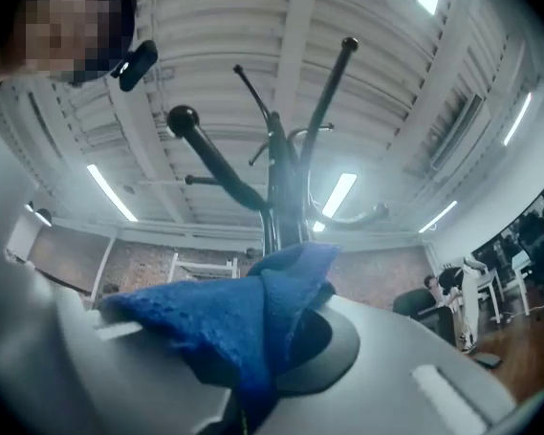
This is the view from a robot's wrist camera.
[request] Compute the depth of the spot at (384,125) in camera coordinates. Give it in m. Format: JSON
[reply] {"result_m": 1.37}
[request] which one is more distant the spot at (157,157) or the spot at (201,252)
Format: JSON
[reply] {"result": "spot at (201,252)"}
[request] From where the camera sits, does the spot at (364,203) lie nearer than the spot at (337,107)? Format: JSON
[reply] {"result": false}
